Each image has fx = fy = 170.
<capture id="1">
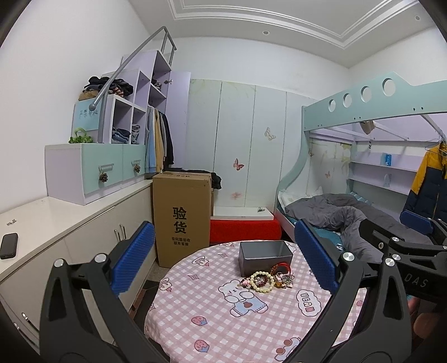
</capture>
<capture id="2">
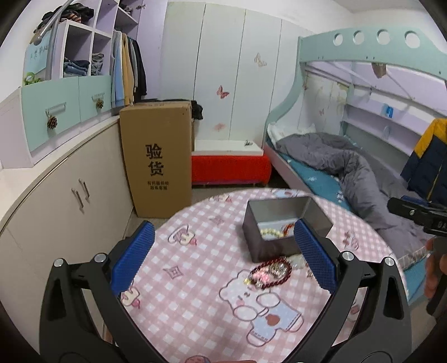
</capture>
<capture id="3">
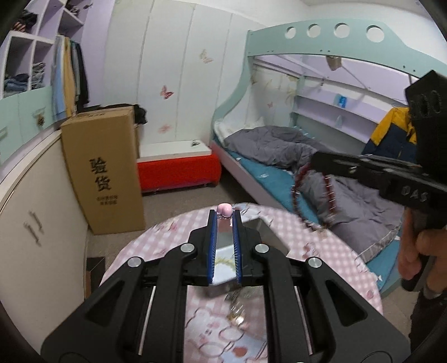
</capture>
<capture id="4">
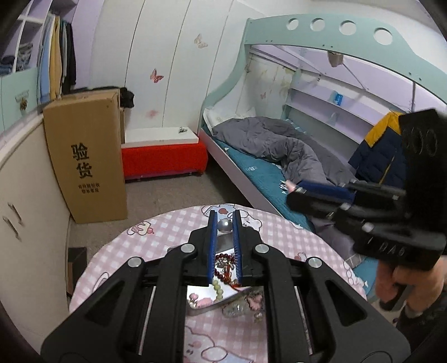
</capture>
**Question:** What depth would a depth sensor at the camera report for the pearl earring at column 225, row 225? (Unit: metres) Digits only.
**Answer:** 0.12

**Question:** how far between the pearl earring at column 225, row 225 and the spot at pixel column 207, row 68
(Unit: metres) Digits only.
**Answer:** 1.65

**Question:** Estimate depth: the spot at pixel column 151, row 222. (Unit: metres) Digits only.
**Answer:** 0.31

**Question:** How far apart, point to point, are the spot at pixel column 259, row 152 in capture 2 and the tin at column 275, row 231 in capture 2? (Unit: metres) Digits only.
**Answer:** 1.31

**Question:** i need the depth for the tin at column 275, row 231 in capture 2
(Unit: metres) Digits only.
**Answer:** 0.32

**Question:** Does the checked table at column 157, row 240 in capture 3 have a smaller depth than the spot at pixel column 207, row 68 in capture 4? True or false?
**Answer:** true

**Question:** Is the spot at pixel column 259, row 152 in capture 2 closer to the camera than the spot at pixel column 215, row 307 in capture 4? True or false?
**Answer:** false

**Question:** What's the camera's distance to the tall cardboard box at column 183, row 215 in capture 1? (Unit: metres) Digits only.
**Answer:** 1.26

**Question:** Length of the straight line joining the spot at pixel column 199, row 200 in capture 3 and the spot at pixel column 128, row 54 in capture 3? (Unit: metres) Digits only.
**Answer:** 1.48

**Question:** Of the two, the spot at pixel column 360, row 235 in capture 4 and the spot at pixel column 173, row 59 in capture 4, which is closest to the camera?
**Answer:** spot at pixel column 360, row 235 in capture 4

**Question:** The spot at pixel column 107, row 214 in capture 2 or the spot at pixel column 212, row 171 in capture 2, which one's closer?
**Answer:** spot at pixel column 107, row 214 in capture 2

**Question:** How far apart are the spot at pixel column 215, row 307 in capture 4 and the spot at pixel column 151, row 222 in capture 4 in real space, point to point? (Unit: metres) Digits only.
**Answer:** 0.20

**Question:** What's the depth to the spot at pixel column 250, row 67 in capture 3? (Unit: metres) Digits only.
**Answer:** 1.57

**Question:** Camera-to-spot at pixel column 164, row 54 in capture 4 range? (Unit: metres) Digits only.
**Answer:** 1.15

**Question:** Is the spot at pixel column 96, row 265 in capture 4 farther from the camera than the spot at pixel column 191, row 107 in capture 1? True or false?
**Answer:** false

